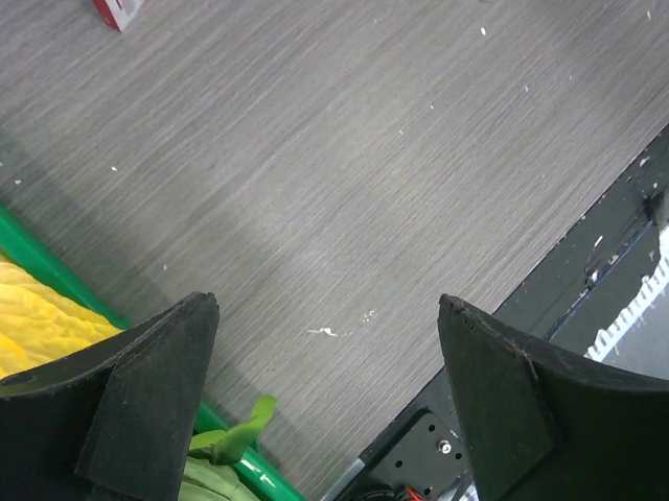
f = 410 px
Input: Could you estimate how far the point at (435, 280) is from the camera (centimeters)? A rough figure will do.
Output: 34 cm
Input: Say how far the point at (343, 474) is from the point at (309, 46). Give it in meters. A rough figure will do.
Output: 0.34 m
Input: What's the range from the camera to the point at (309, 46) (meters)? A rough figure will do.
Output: 0.30 m
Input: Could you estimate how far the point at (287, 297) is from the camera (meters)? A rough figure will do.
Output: 0.31 m
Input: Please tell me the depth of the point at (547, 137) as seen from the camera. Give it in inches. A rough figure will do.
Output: 14 in
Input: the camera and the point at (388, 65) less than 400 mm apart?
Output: yes
